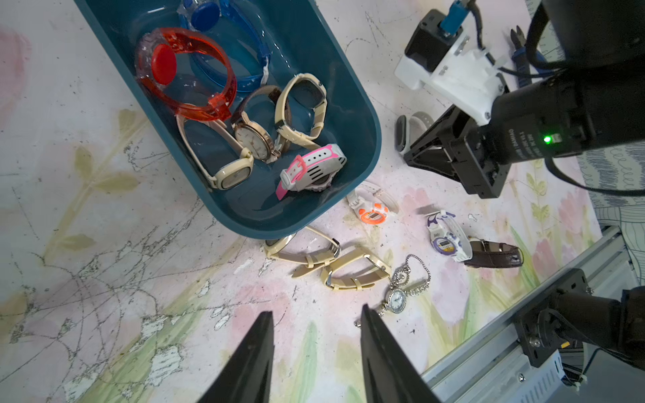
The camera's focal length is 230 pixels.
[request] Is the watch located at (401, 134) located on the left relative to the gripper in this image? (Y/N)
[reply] N
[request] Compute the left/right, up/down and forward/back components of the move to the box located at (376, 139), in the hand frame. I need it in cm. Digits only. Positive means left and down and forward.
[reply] -5.4, -3.7, 14.6
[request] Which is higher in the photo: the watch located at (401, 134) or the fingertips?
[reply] the watch located at (401, 134)
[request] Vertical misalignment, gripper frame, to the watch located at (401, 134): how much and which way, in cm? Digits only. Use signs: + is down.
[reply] -2.4
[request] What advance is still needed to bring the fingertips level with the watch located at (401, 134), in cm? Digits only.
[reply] 22.7
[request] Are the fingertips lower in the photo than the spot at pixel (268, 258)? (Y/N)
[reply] Y
